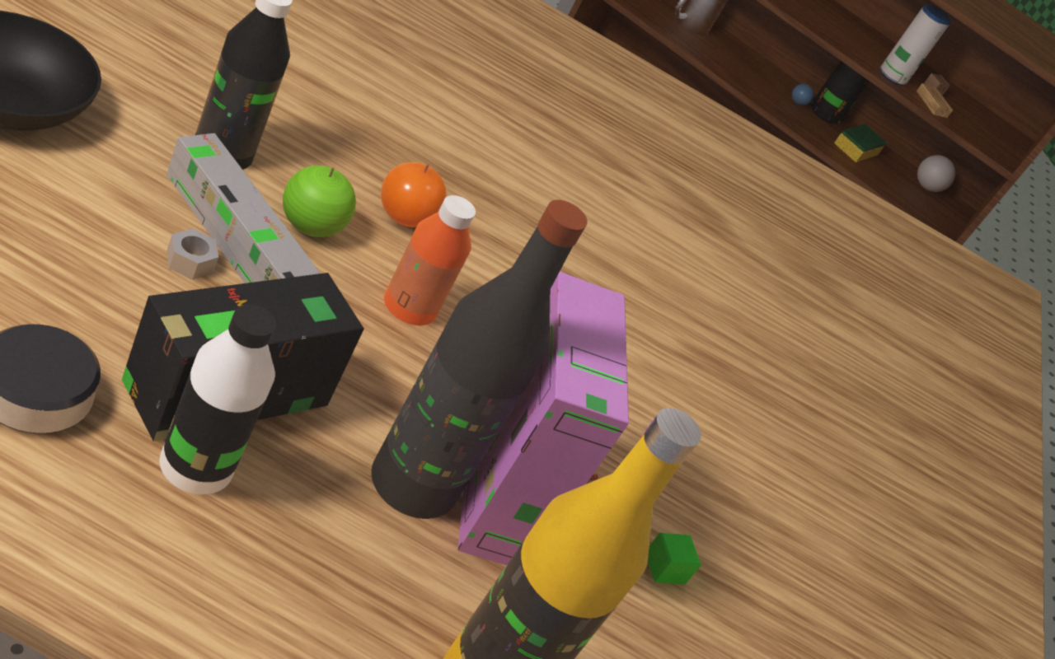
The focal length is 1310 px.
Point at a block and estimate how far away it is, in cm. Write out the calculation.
Location: (672, 558)
Opposite edges: (673, 582), (676, 534)
Size in pixels = √((676 − 673)² + (582 − 534)²) = 48 px
Real size ≈ 4.1 cm
Depth = focal length × real size / size in pixels = 1310 × 4.1 / 48 = 111.9 cm
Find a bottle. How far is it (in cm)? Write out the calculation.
Location: (247, 80)
Opposite edges: (216, 67), (278, 88)
Size in pixels = √((278 − 216)² + (88 − 67)²) = 65 px
Real size ≈ 5.9 cm
Depth = focal length × real size / size in pixels = 1310 × 5.9 / 65 = 118.9 cm
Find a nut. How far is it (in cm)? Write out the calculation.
Location: (189, 260)
Opposite edges: (169, 244), (215, 264)
Size in pixels = √((215 − 169)² + (264 − 244)²) = 50 px
Real size ≈ 4.2 cm
Depth = focal length × real size / size in pixels = 1310 × 4.2 / 50 = 110.0 cm
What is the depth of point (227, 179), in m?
1.178
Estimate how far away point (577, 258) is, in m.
1.400
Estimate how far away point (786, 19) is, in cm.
227.8
